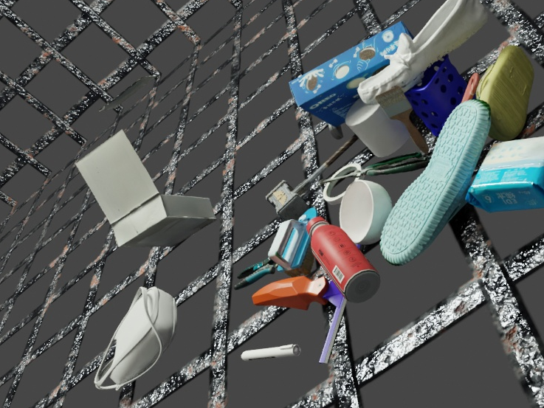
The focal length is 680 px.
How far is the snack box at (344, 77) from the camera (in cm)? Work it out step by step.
Opposite edges: (293, 97), (409, 33)
Real span parallel to the image plane: about 25.1 cm
Span in pixels = sqrt((409 - 293)^2 + (97 - 33)^2) = 132 px
Depth = focal length * real span / span in pixels = 680 * 25.1 / 132 = 129.3 cm
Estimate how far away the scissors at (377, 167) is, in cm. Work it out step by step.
Opposite edges: (326, 179), (430, 158)
Real span parallel to the image plane: about 17.1 cm
Span in pixels = sqrt((430 - 326)^2 + (179 - 158)^2) = 106 px
Depth = focal length * real span / span in pixels = 680 * 17.1 / 106 = 109.7 cm
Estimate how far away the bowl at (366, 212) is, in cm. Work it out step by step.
Opposite edges: (365, 180), (365, 245)
Real span parallel to the image plane: about 10.6 cm
Span in pixels = 245 - 180 = 65 px
Depth = focal length * real span / span in pixels = 680 * 10.6 / 65 = 110.9 cm
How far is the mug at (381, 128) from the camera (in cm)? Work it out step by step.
Opposite edges: (353, 104), (398, 149)
Real span parallel to the image plane: about 12.1 cm
Span in pixels = sqrt((398 - 353)^2 + (149 - 104)^2) = 64 px
Depth = focal length * real span / span in pixels = 680 * 12.1 / 64 = 128.6 cm
